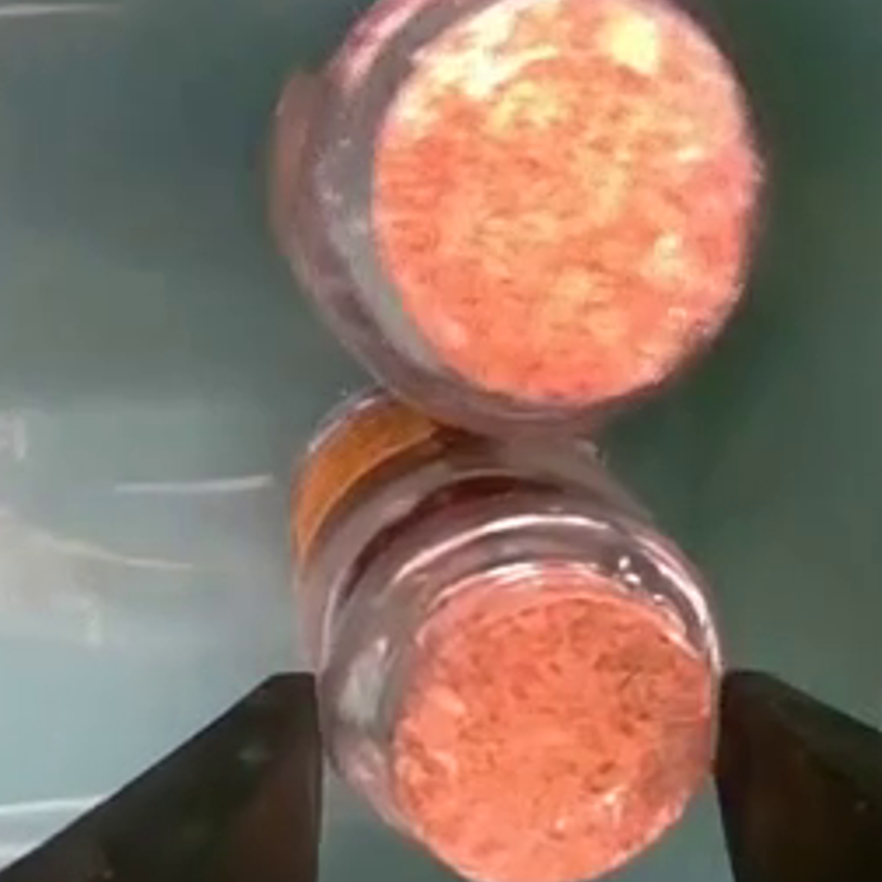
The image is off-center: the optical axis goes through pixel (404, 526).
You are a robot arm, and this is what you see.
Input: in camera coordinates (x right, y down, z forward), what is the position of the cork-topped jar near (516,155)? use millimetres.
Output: 7, -27, 82
